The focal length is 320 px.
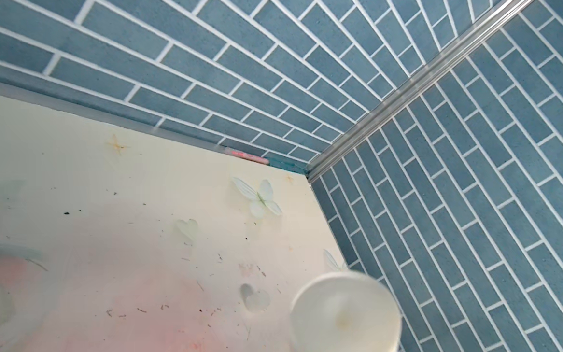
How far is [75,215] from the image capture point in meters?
0.389

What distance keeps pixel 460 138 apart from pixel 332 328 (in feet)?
2.353

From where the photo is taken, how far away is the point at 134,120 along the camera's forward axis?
54.9cm

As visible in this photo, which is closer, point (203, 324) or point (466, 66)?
point (203, 324)

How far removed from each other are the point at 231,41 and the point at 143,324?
356 mm

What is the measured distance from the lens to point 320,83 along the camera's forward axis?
63.2cm

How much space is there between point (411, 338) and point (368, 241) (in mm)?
227

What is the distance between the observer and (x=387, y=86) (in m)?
0.721

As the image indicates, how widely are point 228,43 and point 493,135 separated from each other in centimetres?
53.9

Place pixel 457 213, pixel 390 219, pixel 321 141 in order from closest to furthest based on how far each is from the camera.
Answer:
pixel 457 213, pixel 390 219, pixel 321 141

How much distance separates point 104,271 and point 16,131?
0.552ft

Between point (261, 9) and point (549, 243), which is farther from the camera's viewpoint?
point (549, 243)

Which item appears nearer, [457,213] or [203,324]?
[203,324]

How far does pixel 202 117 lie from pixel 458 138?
0.527 metres

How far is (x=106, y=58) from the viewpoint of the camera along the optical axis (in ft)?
1.514

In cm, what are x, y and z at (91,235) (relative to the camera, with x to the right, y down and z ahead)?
(-19.7, 6.0, 38.6)

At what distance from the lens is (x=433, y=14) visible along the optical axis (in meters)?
0.585

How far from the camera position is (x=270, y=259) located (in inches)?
22.09

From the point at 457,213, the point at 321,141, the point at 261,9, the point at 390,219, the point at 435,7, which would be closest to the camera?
the point at 261,9

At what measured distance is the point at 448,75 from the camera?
0.694m

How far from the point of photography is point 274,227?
0.619 m

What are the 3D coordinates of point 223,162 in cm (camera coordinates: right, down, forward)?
(-9.8, -1.9, 62.0)

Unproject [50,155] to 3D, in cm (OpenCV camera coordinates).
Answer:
(-24.6, -2.0, 41.2)
